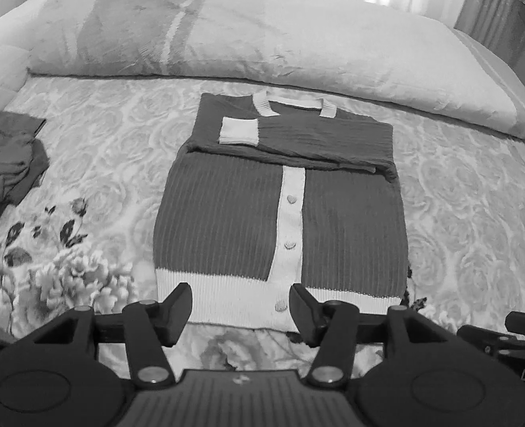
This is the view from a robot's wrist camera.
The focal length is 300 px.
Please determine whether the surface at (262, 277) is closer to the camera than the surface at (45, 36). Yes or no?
Yes.
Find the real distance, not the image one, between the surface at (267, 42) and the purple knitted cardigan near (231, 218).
It comes to 53.0 centimeters.
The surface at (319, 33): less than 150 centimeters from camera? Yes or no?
Yes.
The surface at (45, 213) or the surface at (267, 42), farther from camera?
the surface at (267, 42)
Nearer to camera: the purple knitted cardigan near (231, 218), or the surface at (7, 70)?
The purple knitted cardigan near (231, 218).
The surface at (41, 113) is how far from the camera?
65.6 centimeters, roughly.
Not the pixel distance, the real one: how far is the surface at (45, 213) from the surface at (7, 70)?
~66.5 centimeters
